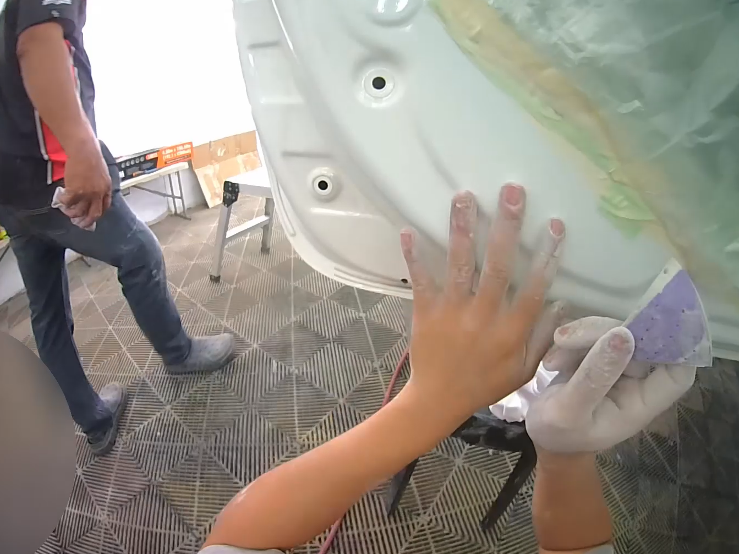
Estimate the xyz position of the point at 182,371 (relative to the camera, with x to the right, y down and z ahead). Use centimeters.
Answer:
(-65.4, 32.9, 101.7)

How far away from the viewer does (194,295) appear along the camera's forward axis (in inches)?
58.16

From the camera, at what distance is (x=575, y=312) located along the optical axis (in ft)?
0.669

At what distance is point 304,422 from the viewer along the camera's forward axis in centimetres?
91.1

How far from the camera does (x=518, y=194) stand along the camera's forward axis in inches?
6.88

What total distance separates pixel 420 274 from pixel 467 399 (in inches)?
3.88

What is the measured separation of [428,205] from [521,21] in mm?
127

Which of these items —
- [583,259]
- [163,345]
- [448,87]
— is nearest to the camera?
[448,87]

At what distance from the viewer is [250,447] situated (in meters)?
0.816

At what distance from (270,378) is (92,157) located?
0.871 metres

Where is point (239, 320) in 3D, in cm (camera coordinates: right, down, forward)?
(-53.8, 18.1, 132.1)

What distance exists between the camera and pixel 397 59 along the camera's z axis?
0.163m

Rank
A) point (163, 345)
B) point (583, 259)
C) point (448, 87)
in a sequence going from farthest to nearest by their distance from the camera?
1. point (163, 345)
2. point (583, 259)
3. point (448, 87)

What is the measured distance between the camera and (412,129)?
18.5cm

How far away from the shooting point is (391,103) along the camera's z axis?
17.9 cm

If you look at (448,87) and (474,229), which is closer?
(448,87)

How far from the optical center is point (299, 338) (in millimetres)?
1252

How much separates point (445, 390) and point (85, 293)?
2.131m

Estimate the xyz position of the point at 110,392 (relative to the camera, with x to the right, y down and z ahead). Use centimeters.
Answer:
(-86.3, 38.4, 83.2)

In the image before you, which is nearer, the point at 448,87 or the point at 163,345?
the point at 448,87

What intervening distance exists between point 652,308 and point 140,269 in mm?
929

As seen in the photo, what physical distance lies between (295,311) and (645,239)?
1.347m
